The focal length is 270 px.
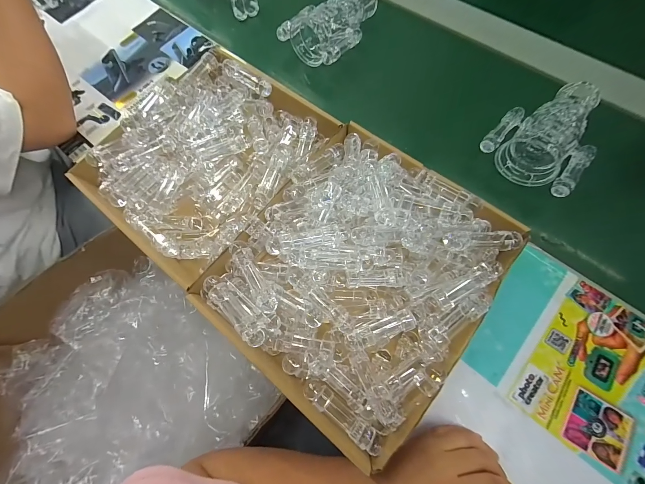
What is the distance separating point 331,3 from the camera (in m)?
0.468

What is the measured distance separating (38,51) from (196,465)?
587 mm

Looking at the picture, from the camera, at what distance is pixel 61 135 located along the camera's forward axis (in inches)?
17.51

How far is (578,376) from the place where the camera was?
0.319 metres

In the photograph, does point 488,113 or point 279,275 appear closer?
point 279,275

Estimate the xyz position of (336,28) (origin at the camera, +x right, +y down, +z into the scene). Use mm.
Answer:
(23, -365, 468)

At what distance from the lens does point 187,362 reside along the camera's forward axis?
469 mm

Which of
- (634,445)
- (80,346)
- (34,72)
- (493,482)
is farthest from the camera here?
(80,346)

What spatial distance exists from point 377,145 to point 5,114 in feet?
1.672

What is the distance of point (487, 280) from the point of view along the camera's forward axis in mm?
302

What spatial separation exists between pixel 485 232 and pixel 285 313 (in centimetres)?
26.5

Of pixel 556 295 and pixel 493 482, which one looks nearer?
pixel 493 482

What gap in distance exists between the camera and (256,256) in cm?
37.0

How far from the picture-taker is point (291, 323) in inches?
12.74

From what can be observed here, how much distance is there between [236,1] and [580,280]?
75.7 cm

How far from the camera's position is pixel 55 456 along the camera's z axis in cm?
41.2

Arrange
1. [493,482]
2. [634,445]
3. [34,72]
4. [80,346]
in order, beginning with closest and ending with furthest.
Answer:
[493,482] < [634,445] < [34,72] < [80,346]

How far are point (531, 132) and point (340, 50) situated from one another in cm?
32.7

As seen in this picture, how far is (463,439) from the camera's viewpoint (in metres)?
0.279

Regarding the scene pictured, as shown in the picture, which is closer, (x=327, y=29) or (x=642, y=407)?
(x=642, y=407)

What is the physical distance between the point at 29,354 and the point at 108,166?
0.381 metres

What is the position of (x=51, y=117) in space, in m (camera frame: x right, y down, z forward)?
(-0.418, -0.191, 0.420)

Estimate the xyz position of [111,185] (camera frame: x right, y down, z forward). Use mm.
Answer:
(-299, -80, 387)
